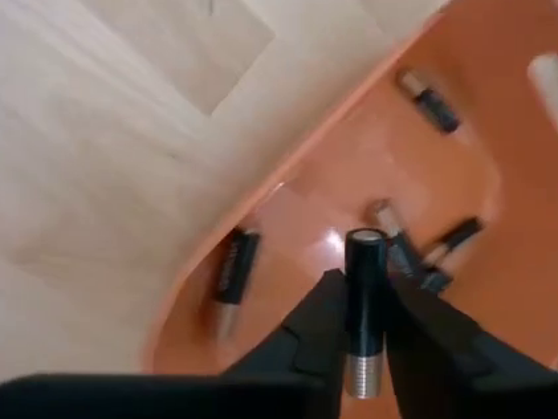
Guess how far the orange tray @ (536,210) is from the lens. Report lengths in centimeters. ~21.9 centimeters
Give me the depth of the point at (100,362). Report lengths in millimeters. ~190 millimeters
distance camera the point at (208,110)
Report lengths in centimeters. ~19.3 centimeters
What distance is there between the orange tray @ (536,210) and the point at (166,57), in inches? ~7.9 inches
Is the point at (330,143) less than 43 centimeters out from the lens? yes
